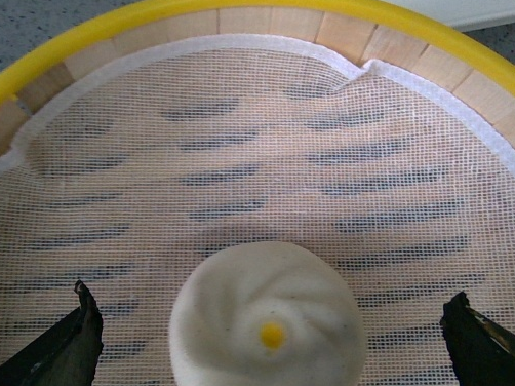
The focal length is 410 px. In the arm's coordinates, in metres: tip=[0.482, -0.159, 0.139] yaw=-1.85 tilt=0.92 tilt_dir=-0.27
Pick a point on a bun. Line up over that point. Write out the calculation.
Bun: pixel (267, 339)
Where the gripper would land: (268, 315)
Offset right in the picture: about -0.001 m
Offset up in the picture: about -0.005 m
Picture right, in the arm's axes = (cos(yaw), sin(yaw)) = (cos(-1.85), sin(-1.85)) = (-0.276, -0.961)
Picture up, in the arm's axes = (-sin(yaw), cos(yaw)) = (0.961, -0.276)
Move = offset right * picture right + offset up * picture up = -0.001 * (-0.276, -0.961) + (-0.005) * (0.961, -0.276) = (-0.005, 0.002) m
New position = tip + move = (0.482, -0.159) + (-0.005, 0.002) = (0.477, -0.157) m
Distance to move = sqrt((-0.005)^2 + 0.002^2) = 0.005 m
Lined up already (within 0.02 m)? 0.005 < 0.02, so yes
